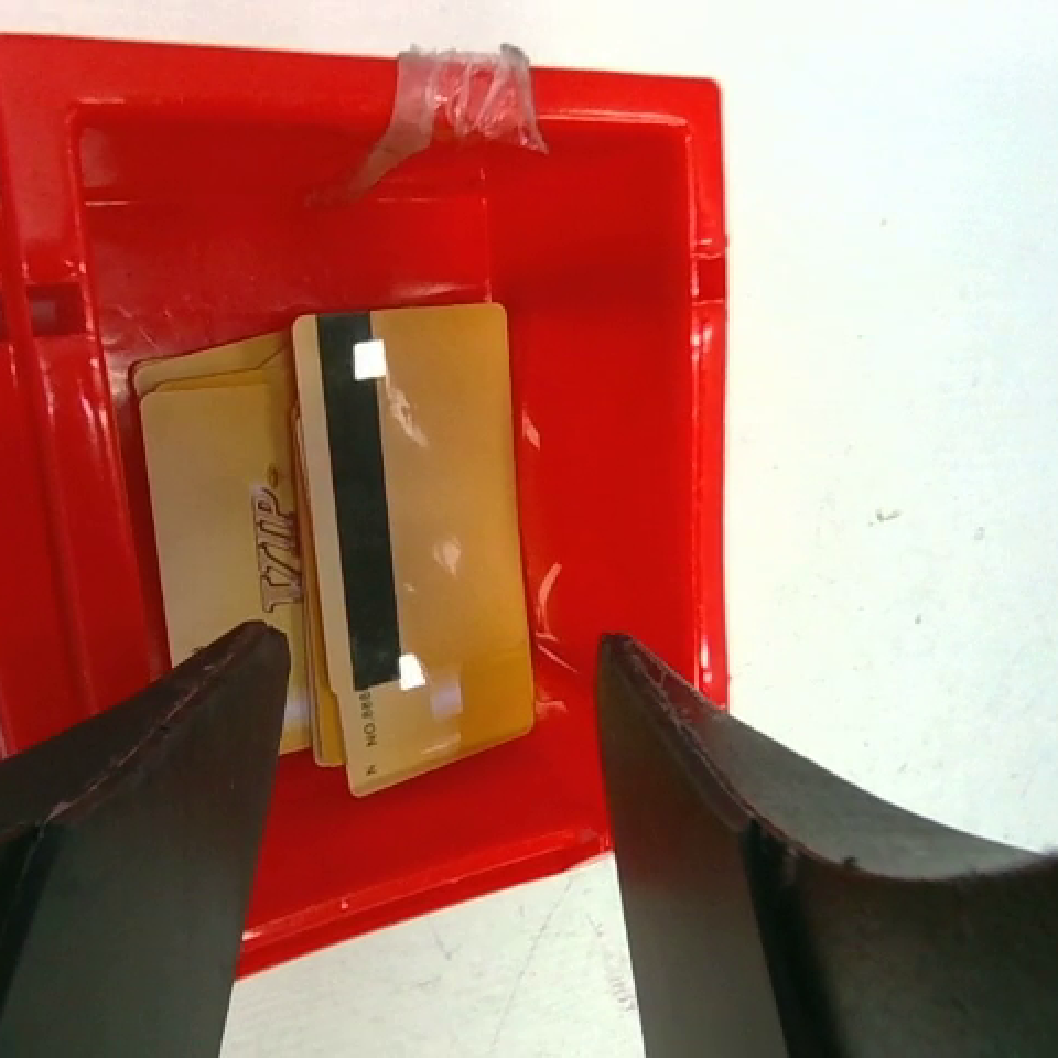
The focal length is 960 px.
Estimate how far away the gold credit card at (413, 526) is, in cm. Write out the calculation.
Actual size: about 10.9 cm
Opposite edges: (397, 309), (431, 768)
Apparent size = sqrt((431 - 397)^2 + (768 - 309)^2) = 460 px
Distance = focal length * actual size / apparent size = 960 * 10.9 / 460 = 22.7 cm
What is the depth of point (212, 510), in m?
0.205
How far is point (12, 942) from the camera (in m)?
0.063
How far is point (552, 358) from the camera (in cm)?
21.7
